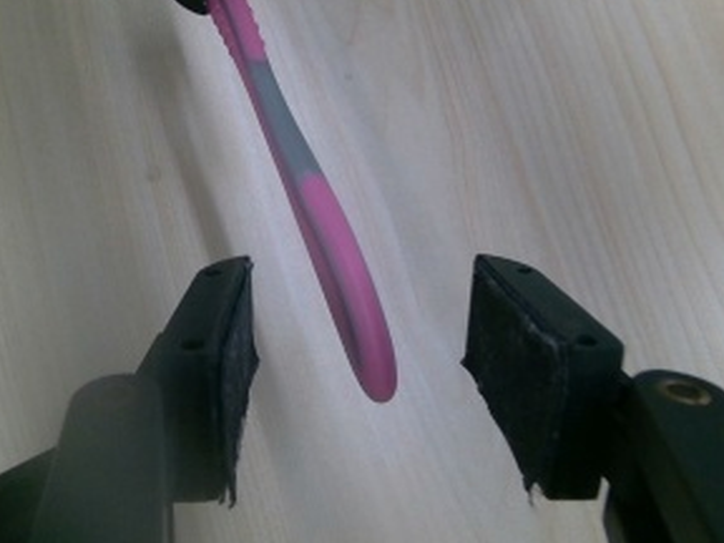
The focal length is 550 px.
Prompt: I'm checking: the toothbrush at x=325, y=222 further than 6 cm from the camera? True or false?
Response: True.

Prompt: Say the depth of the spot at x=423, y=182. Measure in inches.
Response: 8.5 in.

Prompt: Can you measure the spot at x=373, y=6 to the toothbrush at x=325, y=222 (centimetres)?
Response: 15.2 cm.

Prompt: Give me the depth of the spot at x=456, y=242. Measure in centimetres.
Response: 21.4 cm.

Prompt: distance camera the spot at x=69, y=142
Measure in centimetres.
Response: 18.7 cm.

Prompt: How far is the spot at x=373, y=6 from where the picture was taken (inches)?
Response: 8.9 in.

